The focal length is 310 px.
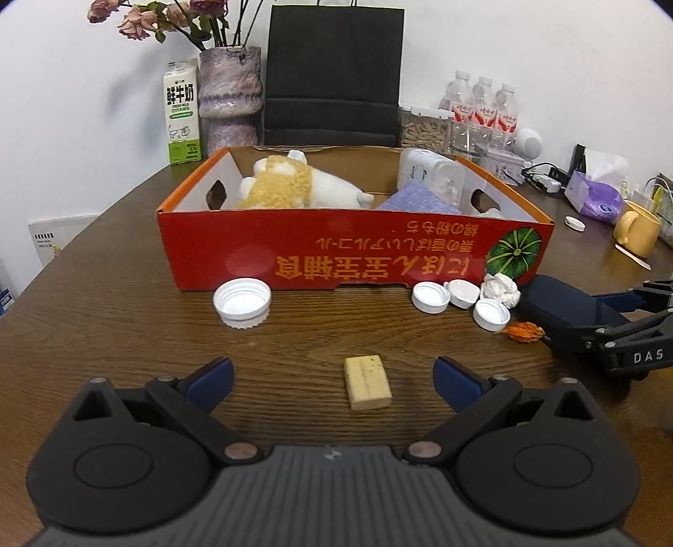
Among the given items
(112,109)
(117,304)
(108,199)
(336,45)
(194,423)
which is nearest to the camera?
(194,423)

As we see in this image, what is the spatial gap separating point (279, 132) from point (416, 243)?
45.2cm

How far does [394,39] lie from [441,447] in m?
0.620

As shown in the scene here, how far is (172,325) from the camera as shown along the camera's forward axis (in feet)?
0.691

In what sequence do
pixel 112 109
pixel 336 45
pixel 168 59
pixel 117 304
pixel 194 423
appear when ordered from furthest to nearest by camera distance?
pixel 112 109, pixel 168 59, pixel 336 45, pixel 117 304, pixel 194 423

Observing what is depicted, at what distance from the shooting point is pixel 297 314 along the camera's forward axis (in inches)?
8.98

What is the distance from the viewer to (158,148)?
0.660 m

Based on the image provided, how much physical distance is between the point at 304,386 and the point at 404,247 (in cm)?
12.2

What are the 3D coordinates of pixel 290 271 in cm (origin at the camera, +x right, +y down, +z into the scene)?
(-3.2, -0.8, 23.4)

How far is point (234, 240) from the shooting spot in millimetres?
213

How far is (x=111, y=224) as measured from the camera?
35.1 centimetres

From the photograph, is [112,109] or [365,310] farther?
[112,109]

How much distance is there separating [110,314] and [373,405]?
21.8 cm

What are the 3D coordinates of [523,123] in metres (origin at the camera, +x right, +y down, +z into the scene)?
(0.479, -0.400, 0.616)

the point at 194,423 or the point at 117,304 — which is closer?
the point at 194,423

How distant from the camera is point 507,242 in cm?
23.2

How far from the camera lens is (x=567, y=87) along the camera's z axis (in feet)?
1.760

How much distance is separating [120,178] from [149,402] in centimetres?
88.2

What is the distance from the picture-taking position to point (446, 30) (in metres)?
0.502

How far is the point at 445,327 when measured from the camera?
222 millimetres

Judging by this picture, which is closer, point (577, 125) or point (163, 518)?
point (163, 518)

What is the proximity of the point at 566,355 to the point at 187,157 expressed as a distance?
71.7 cm

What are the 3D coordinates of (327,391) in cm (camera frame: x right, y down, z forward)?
(-0.4, 6.4, 17.6)
